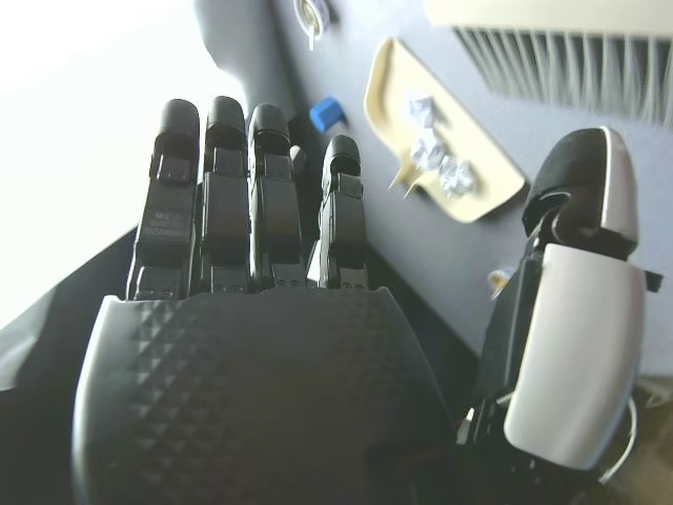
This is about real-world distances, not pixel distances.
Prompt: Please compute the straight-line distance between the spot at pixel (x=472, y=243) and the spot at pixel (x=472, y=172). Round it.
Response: That's roughly 13cm.

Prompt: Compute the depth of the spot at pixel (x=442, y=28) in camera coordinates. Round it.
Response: It's roughly 25cm from the lens.

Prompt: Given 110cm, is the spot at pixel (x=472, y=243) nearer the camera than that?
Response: yep

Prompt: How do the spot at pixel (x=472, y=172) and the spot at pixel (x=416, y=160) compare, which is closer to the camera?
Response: Going with the spot at pixel (x=472, y=172).

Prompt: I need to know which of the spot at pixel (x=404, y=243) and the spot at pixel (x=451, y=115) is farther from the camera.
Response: The spot at pixel (x=404, y=243) lies farther out.

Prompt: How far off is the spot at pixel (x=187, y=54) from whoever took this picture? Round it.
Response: 38cm, roughly.

